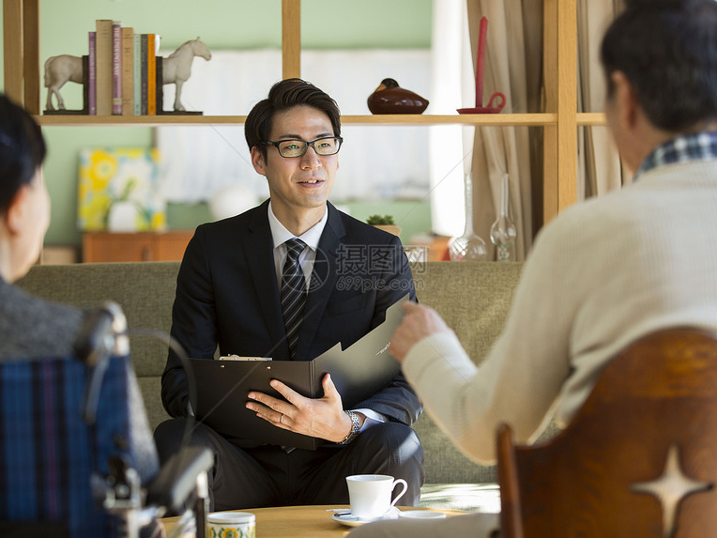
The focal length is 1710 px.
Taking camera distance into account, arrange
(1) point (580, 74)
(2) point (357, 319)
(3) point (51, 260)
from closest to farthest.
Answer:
(2) point (357, 319) < (1) point (580, 74) < (3) point (51, 260)

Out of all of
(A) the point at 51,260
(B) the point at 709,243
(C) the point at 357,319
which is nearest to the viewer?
(B) the point at 709,243

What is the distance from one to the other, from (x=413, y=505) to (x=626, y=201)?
7.06 ft

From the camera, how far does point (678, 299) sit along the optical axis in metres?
1.77

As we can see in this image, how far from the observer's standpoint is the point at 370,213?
460 inches

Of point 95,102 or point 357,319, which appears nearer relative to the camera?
point 357,319

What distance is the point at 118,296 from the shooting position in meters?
5.10

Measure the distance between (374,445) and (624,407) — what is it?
87.5 inches

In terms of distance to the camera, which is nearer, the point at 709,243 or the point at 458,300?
the point at 709,243

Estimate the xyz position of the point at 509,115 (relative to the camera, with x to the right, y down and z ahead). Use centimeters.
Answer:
(50, -51, 564)

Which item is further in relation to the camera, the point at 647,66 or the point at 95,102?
the point at 95,102

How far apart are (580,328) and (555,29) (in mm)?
3968

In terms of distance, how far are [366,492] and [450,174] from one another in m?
8.01

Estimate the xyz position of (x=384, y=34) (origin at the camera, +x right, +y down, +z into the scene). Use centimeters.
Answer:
(18, -164, 1194)

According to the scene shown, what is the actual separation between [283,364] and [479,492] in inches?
47.8

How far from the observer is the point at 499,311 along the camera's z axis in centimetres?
517

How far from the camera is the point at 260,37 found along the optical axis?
469 inches

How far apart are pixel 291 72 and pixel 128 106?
0.55 m

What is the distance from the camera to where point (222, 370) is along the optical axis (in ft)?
12.0

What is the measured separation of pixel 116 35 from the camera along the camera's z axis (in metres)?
5.53

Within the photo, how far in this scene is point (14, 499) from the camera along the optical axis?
1775mm

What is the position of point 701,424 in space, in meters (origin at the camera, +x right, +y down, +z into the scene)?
(0.33, 0.15, 1.65)

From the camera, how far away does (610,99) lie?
209 centimetres
